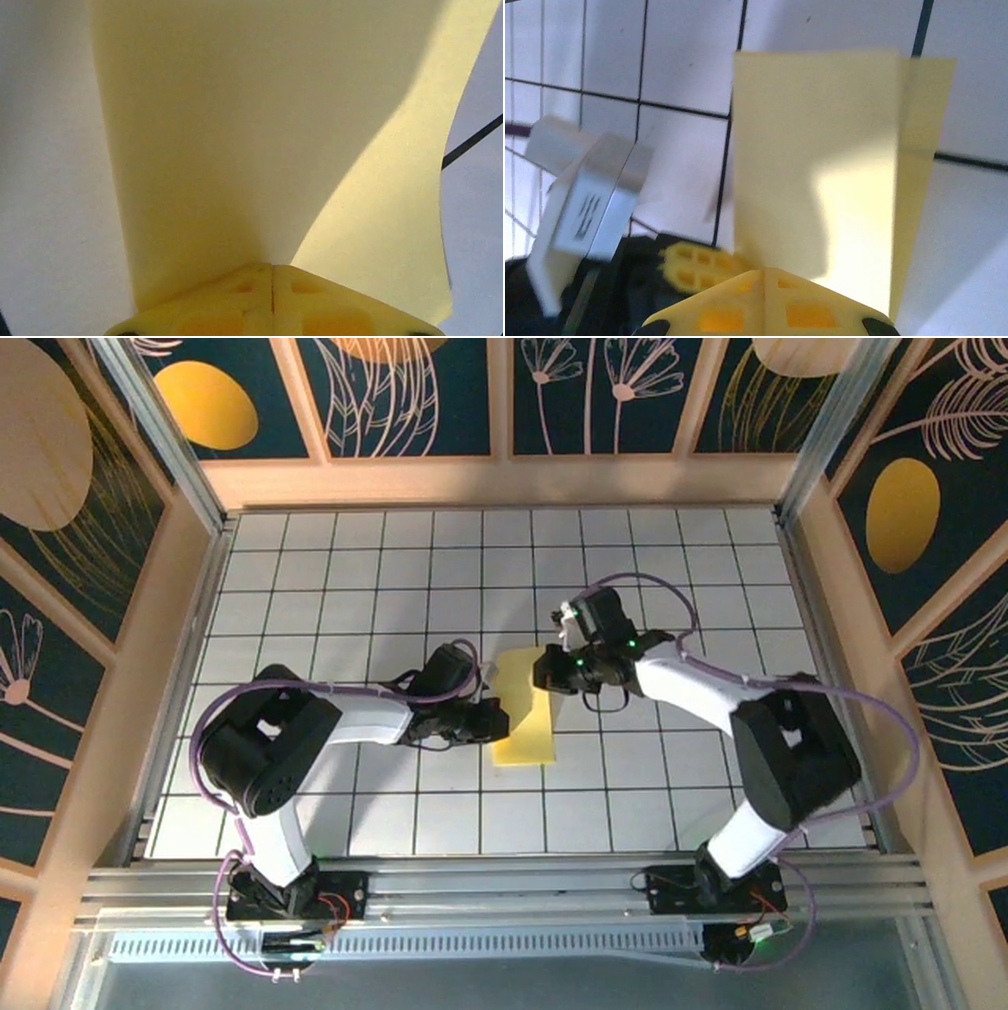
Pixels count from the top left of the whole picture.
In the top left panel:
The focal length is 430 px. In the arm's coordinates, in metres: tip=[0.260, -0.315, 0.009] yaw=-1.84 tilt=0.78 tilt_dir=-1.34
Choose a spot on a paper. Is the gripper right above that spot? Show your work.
Paper: at (273, 62)
Spot straight below the gripper: (261, 284)
Error right in the picture: about -0.001 m
Error up in the picture: about 0.048 m
Picture right, in the arm's axes = (cos(yaw), sin(yaw)) = (cos(-1.84), sin(-1.84)) = (-0.266, -0.964)
Picture up, in the arm's axes = (-sin(yaw), cos(yaw)) = (0.964, -0.266)
Move = error right * picture right + error up * picture up = -0.001 * (-0.266, -0.964) + 0.048 * (0.964, -0.266) = (0.047, -0.012) m
New position = tip + move = (0.260, -0.315) + (0.047, -0.012) = (0.307, -0.327) m
Length of the move = sqrt(0.047^2 + (-0.012)^2) = 0.049 m
Lined up (within 0.02 m)? 0.049 >= 0.02, so no
